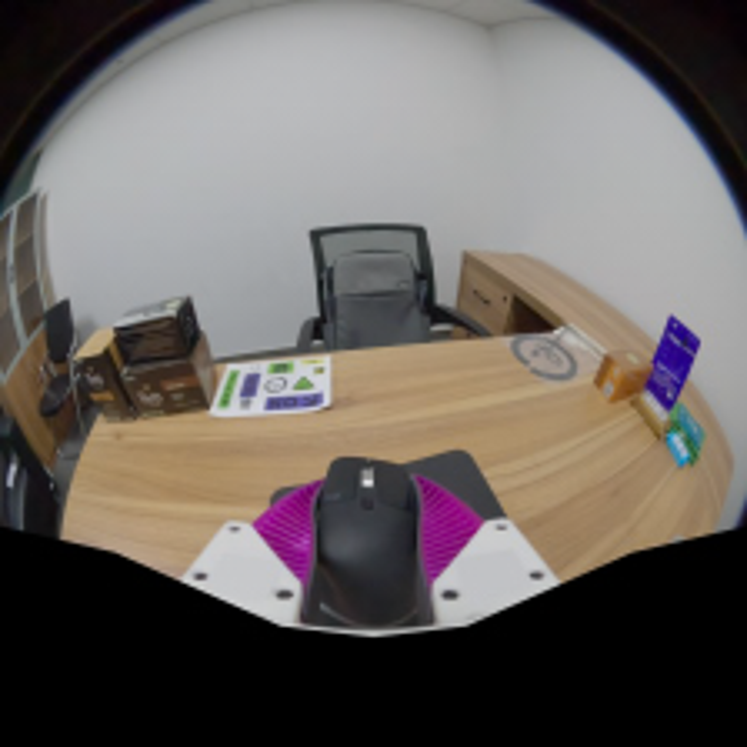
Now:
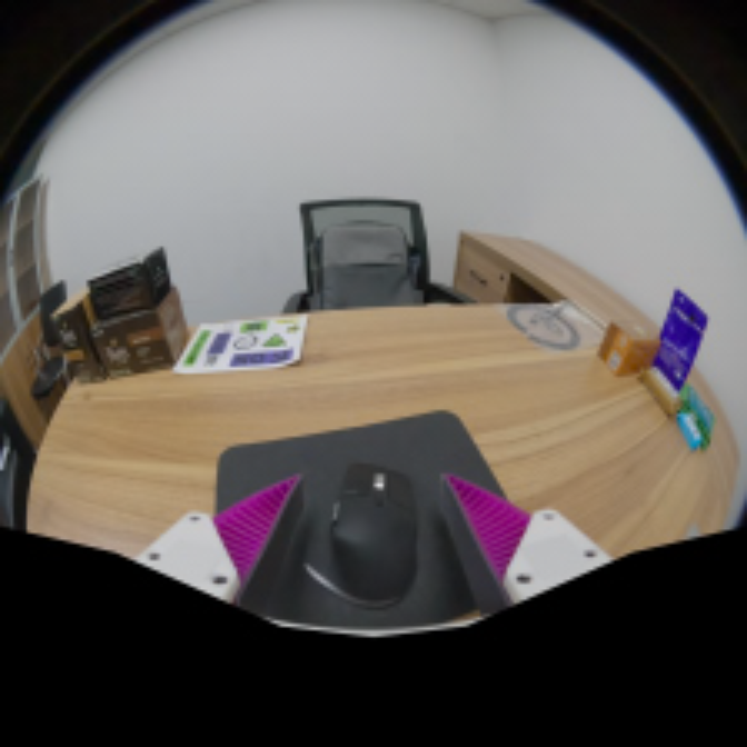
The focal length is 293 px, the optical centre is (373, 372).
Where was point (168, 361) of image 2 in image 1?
[203, 405]
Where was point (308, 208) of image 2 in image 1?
[318, 234]
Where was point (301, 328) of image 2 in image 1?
[327, 370]
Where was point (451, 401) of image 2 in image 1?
[464, 439]
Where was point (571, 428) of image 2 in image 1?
[566, 457]
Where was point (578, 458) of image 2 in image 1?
[570, 484]
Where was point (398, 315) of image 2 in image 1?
[413, 353]
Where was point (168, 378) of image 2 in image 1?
[205, 421]
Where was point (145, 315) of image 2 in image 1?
[179, 364]
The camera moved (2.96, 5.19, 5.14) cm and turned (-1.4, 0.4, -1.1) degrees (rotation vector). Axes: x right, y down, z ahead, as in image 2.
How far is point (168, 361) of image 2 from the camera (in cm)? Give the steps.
Same point in image 1: (203, 405)
Lens distortion: too large to triangulate
Depth by eye ≈ 34.8 cm
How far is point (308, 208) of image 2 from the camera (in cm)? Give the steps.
Same point in image 1: (318, 234)
Lens distortion: too large to triangulate
Depth by eye ≈ 82.0 cm
